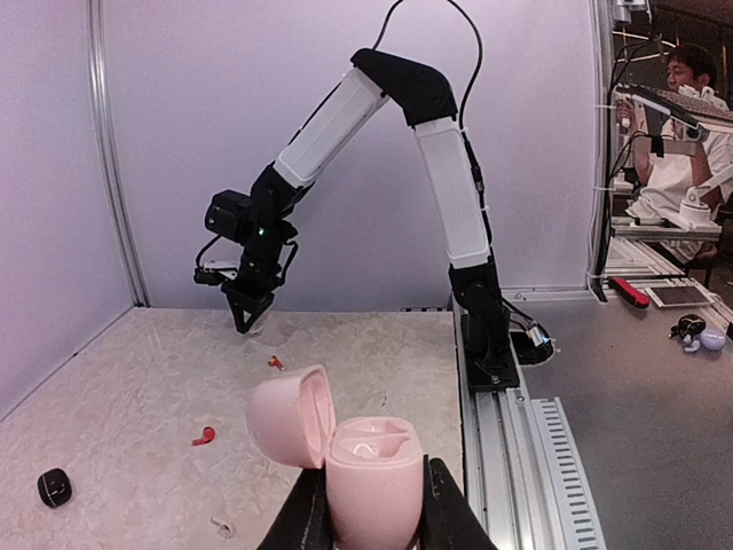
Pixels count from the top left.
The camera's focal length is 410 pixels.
Q: What depth does the camera see the spot at pixel [694, 387] at (mm)? Roughly is fine. Number only.
A: 423
Q: Distance from camera to the spot at pixel [537, 330]: does it exceed 340 millimetres? True or false?
A: True
Q: If you stretched a string from the spot at pixel [688, 189] straight to the spot at pixel [694, 387], how long would it be (mm)? Roughly is fine. Number only.
A: 914
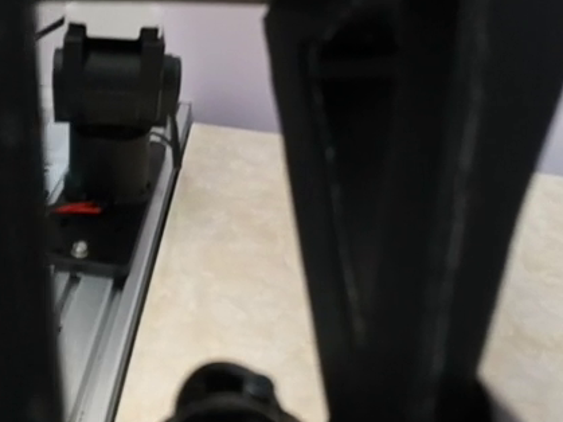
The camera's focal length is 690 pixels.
Q: What depth does the camera see the spot at pixel [282, 362] at (mm)? Roughly is fine. Number only.
A: 412
Q: Distance from camera to the spot at pixel [223, 325]: does it exceed 600 millimetres? True or false?
A: False
Q: If you stretched a string from the spot at pixel [223, 325] straight to the spot at pixel [364, 145], how long would it be (mm)? Roughly is fine. Number only.
A: 350
